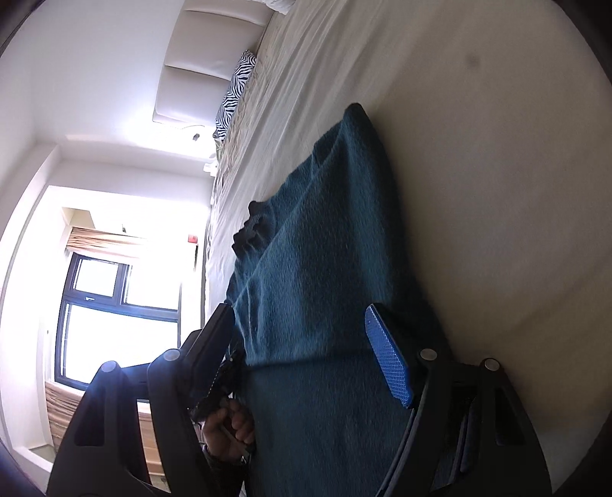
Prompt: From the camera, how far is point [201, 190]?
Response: It's roughly 231.3 centimeters from the lens.

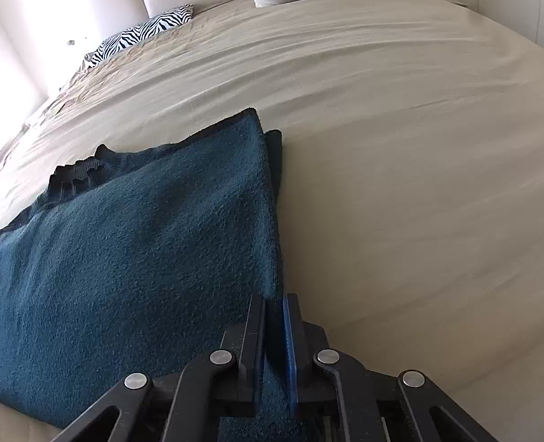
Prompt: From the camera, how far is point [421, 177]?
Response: It's roughly 17.4 centimeters from the lens.

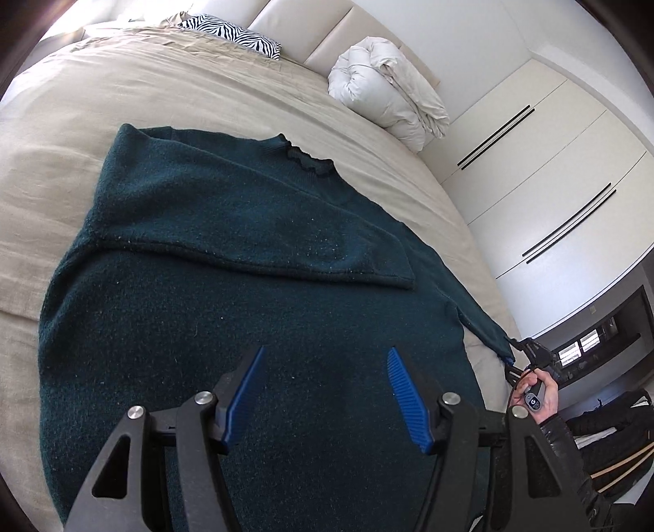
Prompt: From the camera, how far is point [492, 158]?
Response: It's roughly 157.6 centimeters from the lens.

